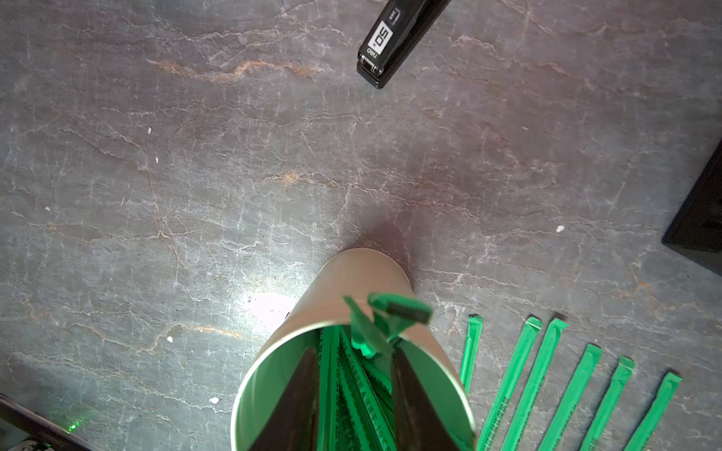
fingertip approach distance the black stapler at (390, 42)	18.9 centimeters.
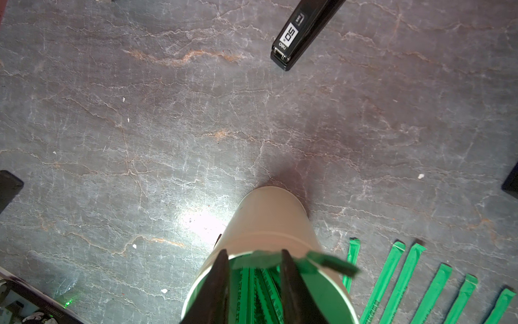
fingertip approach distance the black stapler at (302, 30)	18.2 centimeters.
